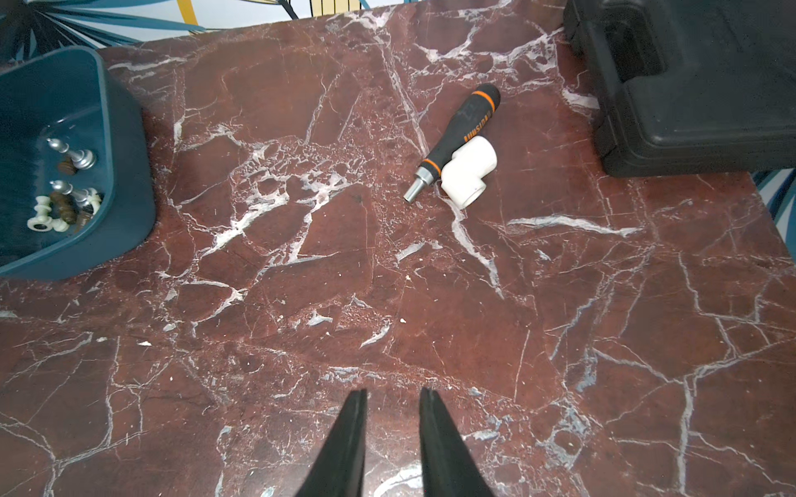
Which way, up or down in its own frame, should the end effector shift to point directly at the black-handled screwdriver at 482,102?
Up.
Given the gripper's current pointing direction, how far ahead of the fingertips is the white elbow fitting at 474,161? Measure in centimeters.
22.5 cm.
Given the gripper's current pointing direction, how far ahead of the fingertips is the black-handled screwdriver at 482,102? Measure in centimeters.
26.8 cm.
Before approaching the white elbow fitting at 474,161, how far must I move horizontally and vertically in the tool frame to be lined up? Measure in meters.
0.082 m to the right and 0.032 m up.
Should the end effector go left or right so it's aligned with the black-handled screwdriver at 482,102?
Right.
